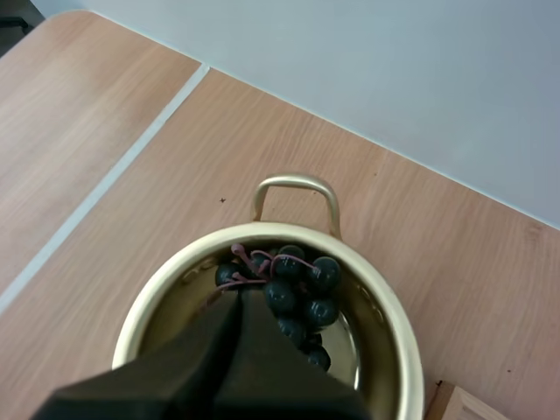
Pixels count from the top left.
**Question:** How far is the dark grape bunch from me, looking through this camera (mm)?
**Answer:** 200

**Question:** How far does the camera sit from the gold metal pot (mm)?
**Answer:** 208

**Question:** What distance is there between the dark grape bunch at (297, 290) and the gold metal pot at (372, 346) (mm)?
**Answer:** 59

